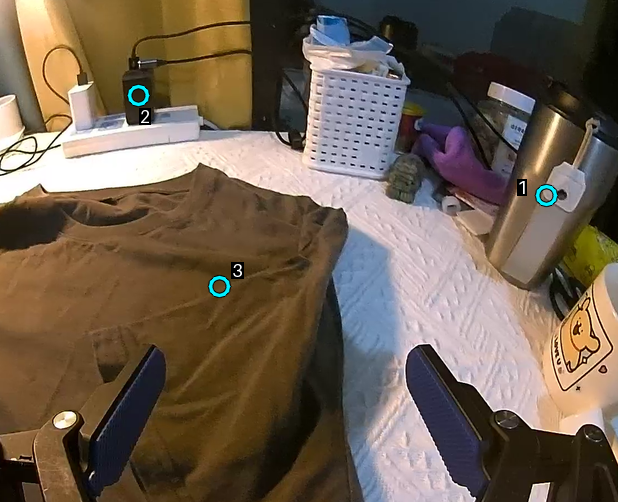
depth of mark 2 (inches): 14
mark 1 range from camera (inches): 8
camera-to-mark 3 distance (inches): 9
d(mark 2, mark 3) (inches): 11
